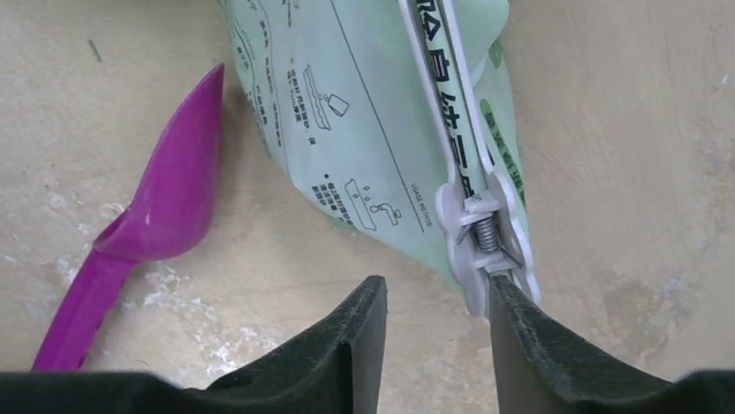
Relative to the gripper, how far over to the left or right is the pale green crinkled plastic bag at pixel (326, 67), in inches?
left: 1.6

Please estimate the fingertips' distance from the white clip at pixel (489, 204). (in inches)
1.1

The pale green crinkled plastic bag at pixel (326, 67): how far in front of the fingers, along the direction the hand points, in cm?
7.7

